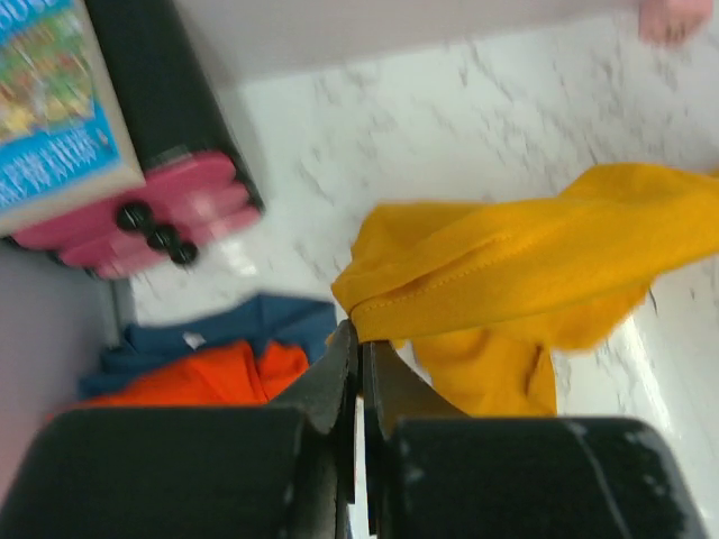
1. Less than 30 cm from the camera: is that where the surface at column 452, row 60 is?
no
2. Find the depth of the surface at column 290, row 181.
about 53.3 cm
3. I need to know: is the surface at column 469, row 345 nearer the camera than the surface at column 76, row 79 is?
no
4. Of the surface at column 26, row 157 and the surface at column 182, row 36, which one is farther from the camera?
the surface at column 182, row 36
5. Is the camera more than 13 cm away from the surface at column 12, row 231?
yes
